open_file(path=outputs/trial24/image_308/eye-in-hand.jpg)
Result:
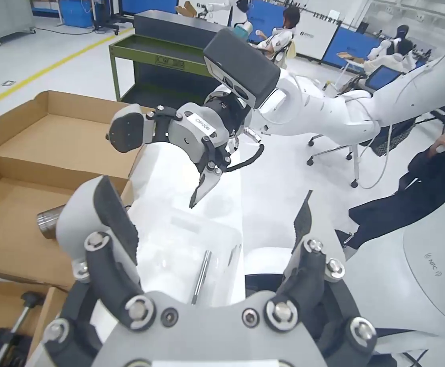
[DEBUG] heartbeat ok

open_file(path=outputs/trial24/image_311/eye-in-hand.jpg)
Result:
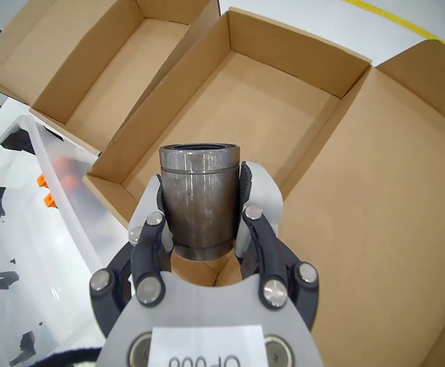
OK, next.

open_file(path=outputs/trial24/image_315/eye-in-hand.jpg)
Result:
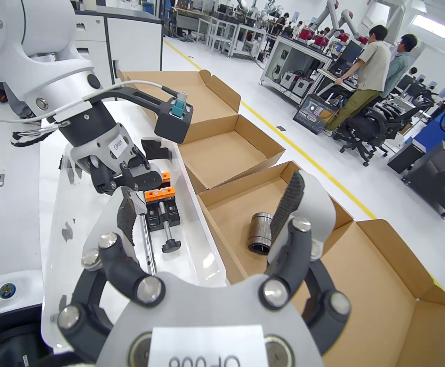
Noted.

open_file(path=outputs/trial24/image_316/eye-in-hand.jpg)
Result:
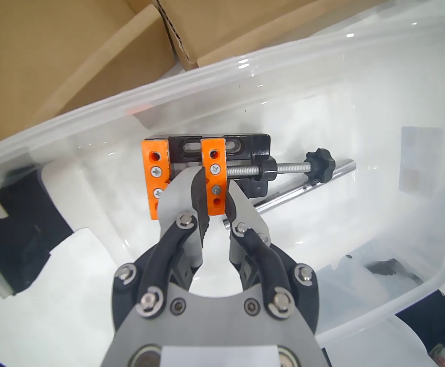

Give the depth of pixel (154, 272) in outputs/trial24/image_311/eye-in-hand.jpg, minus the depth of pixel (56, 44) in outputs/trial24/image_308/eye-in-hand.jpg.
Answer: -263.0 centimeters.
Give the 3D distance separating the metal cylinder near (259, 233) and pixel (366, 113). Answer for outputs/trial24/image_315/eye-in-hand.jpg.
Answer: 290.9 centimeters.
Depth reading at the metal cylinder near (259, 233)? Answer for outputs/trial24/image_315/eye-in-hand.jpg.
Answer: 32.0 centimeters.
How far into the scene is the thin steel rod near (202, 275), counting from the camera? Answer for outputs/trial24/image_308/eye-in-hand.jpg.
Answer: 36.0 centimeters.
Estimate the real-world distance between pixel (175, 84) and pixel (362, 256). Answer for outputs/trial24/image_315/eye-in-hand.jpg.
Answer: 72.5 centimeters.
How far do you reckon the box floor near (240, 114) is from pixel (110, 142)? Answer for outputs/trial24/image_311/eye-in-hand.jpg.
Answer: 18.9 centimeters.
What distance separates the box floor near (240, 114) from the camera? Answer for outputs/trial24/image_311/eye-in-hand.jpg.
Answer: 26.2 centimeters.
